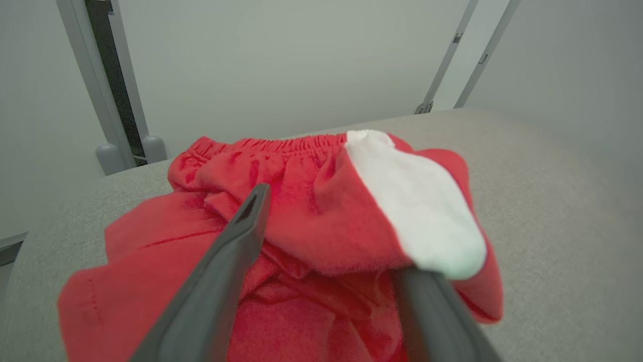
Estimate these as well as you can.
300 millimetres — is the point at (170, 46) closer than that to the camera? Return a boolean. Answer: False
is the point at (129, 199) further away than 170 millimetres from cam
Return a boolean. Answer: True
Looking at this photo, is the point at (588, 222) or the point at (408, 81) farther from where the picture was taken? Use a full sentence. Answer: Between the point at (408, 81) and the point at (588, 222), the one that lies farther from the camera is the point at (408, 81).
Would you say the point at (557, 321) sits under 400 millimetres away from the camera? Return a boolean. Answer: True
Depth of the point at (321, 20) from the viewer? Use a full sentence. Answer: Along the camera's viewing axis, the point at (321, 20) is 555 millimetres out.
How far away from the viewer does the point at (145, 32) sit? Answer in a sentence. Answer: The distance between the camera and the point at (145, 32) comes out to 394 millimetres.
